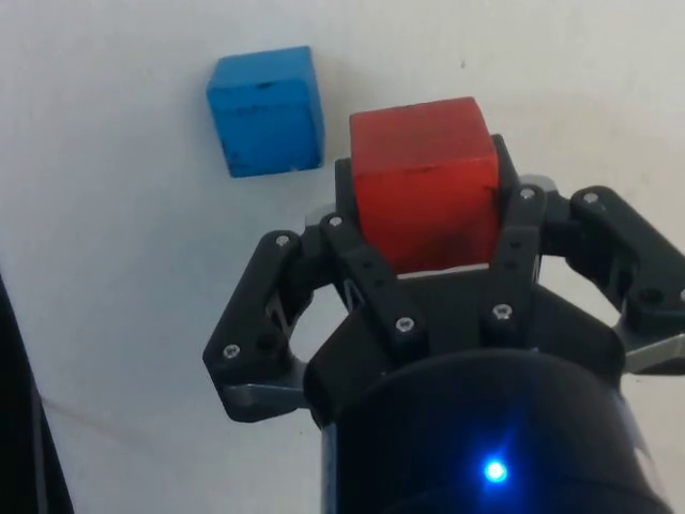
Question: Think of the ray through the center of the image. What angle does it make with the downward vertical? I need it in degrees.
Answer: 34

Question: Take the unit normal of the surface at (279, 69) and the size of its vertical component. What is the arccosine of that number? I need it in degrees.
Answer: 88

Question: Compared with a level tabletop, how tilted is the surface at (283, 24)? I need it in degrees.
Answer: 0

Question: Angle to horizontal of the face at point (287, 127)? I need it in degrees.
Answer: 1

